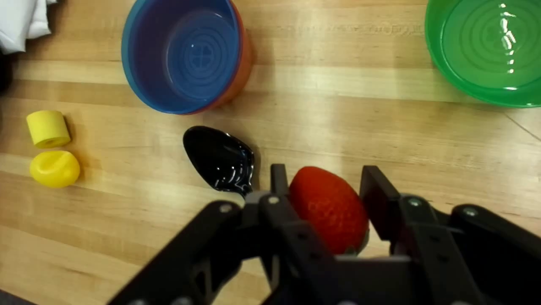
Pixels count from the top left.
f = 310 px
Operator: What would you say the width of the black spoon is?
[A] 1.4 in [B] 0.7 in [C] 2.6 in
Robot: [C]
Operator: Which is nearest the camera out of the yellow cylinder and the blue bowl seen at 186,55?
[A] the blue bowl [B] the yellow cylinder
Robot: [A]
Operator: Identify whichever of the strawberry and the black spoon lies farther from the camera.
[A] the strawberry [B] the black spoon
Robot: [B]
